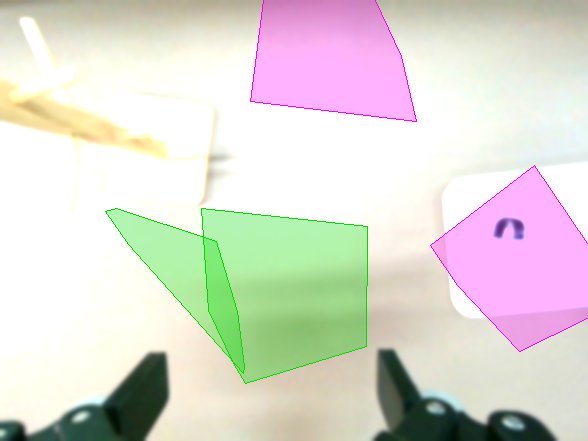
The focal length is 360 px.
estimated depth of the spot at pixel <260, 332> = 595 millimeters.
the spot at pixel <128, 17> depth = 570 millimeters.
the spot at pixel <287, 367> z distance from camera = 597 millimeters.
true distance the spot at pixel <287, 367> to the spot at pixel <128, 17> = 629 millimeters.
